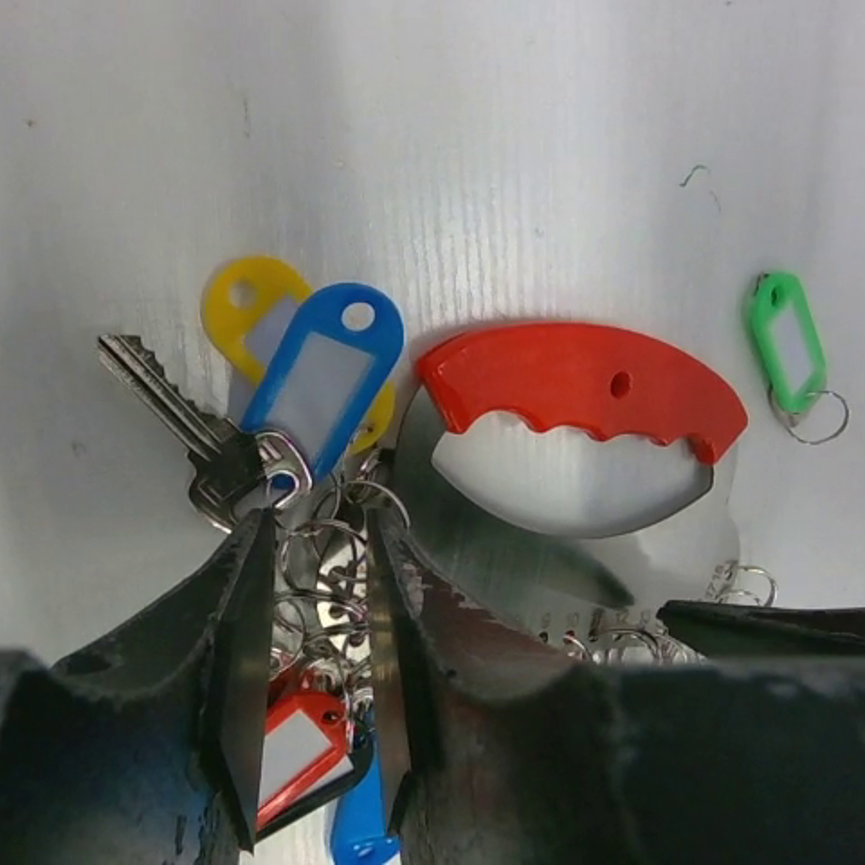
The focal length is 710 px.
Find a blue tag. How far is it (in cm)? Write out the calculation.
Location: (330, 364)
Endpoints: (290, 435), (373, 289)
Size in the image = √((373 - 290)² + (435 - 289)²) = 168 px
Physical size ≈ 3.4 cm
Distance = focal length · physical size / size in the image = 710 · 3.4 / 168 = 14.4 cm
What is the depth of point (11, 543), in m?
0.131
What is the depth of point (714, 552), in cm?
22.1
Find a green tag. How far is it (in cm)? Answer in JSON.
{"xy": [783, 332], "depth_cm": 20.6}
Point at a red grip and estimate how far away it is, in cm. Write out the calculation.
Location: (599, 379)
Endpoints: (577, 425), (590, 325)
Size in the image = √((590 - 577)² + (425 - 325)²) = 101 px
Physical size ≈ 2.5 cm
Distance = focal length · physical size / size in the image = 710 · 2.5 / 101 = 17.6 cm
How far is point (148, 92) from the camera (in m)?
0.124
